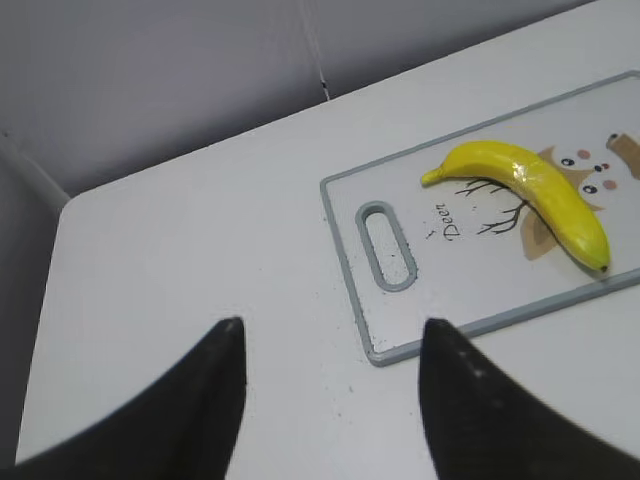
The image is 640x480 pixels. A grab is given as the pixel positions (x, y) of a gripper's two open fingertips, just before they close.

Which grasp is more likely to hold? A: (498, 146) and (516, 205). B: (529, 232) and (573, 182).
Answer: B

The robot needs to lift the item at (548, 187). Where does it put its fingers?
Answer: [[495, 206], [554, 160]]

